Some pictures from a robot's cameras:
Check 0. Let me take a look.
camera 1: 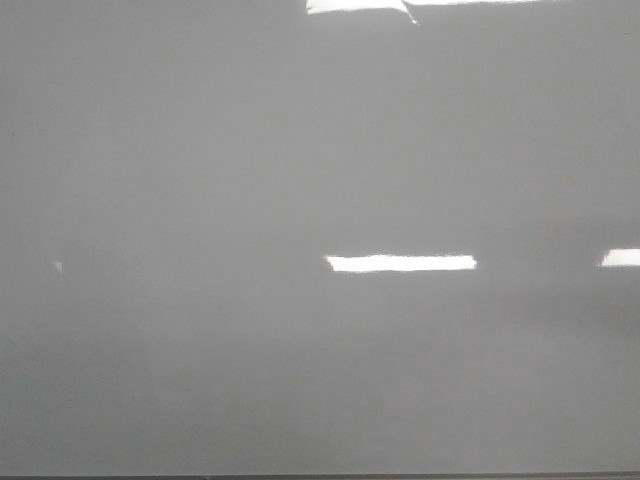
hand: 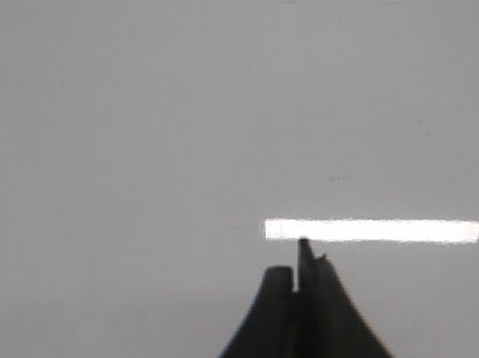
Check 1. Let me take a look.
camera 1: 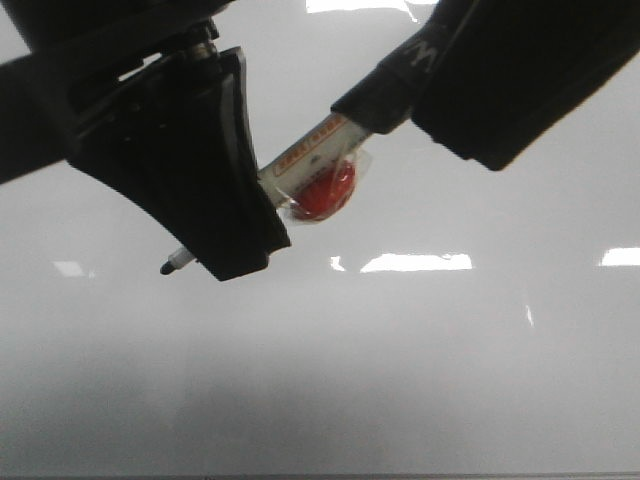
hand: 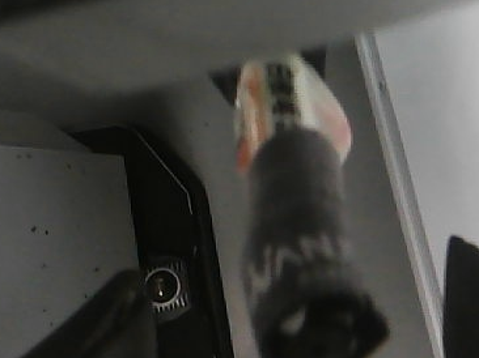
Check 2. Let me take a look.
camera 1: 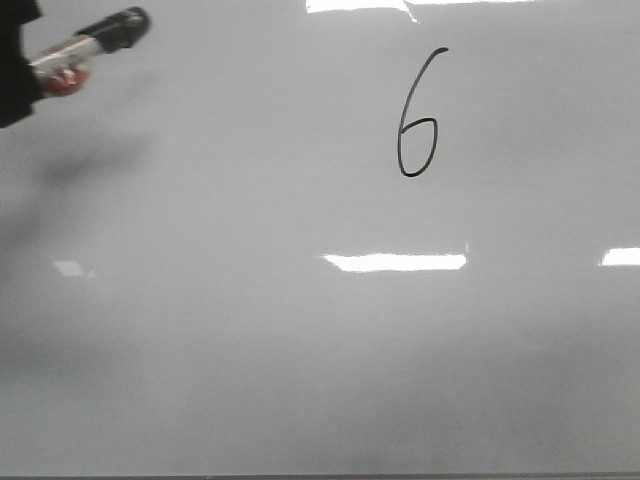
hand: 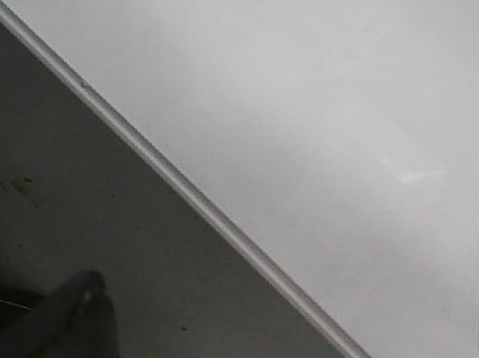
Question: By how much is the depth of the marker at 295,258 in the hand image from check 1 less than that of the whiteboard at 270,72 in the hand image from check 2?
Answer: 11.3 inches

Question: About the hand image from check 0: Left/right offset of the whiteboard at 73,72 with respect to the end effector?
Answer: 4.9 inches to the left

